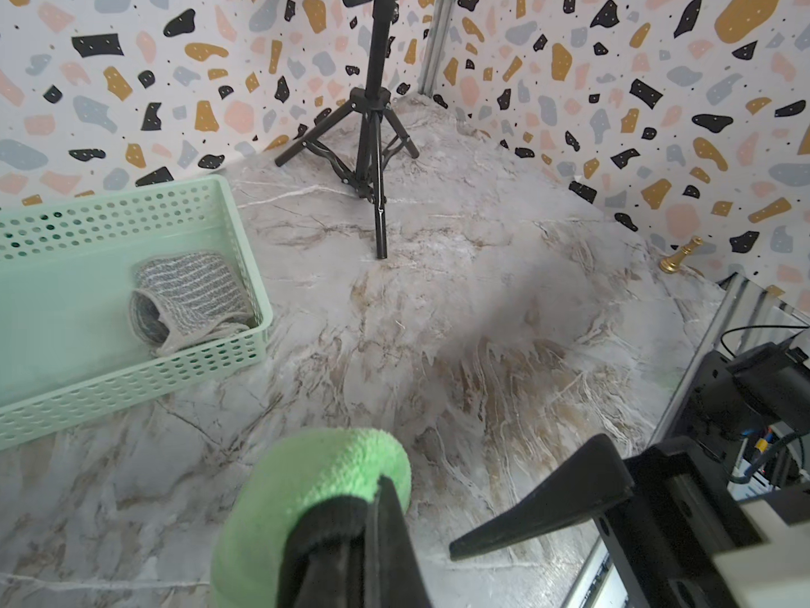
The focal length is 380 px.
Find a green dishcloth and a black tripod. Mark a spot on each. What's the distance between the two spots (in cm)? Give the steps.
Green dishcloth: pixel (321, 463), depth ≈ 8.5 cm
Black tripod: pixel (369, 100), depth ≈ 53.9 cm
Gap across the image ≈ 28.2 cm
Depth gap = 53.9 - 8.5 = 45.4 cm
Total distance = sqrt(gap across the image^2 + depth gap^2) = sqrt(28.2^2 + 45.4^2) = 53.4 cm
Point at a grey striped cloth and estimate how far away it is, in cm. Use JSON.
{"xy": [167, 325], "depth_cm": 35.0}
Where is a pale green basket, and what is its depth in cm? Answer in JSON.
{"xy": [9, 353], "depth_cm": 42.4}
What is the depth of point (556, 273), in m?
0.610
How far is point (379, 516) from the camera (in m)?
0.077
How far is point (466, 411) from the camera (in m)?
0.457
